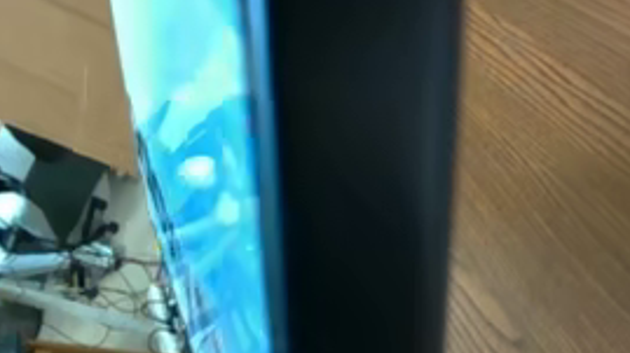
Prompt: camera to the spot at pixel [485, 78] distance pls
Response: 66.5 cm

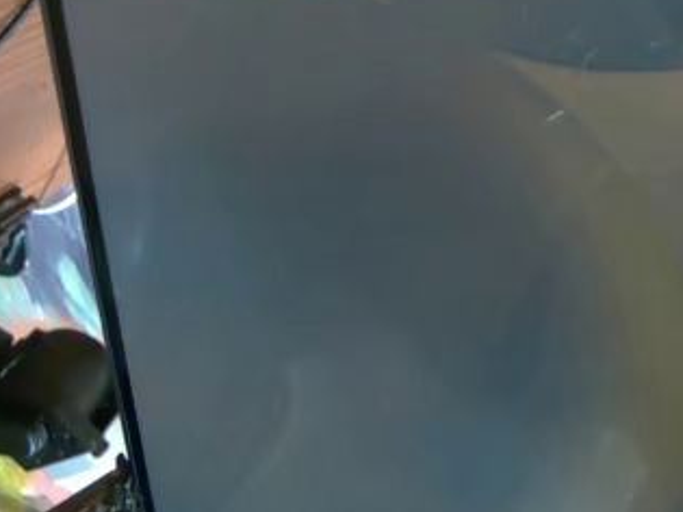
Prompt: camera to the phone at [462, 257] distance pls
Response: 7.4 cm

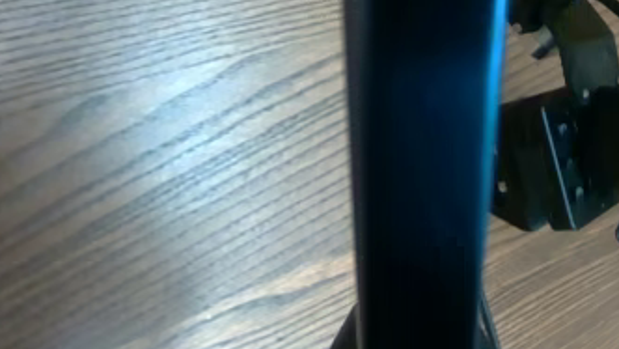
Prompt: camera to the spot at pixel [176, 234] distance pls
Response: 32.6 cm

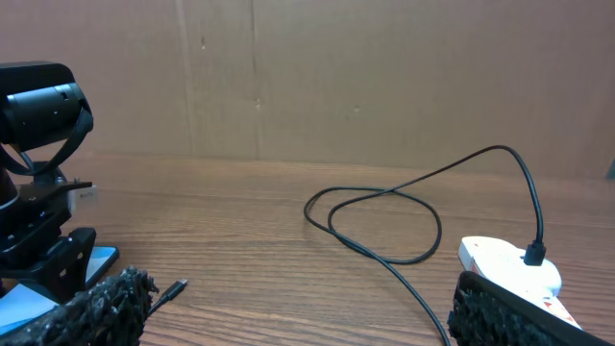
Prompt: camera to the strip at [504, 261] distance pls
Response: 30.9 cm

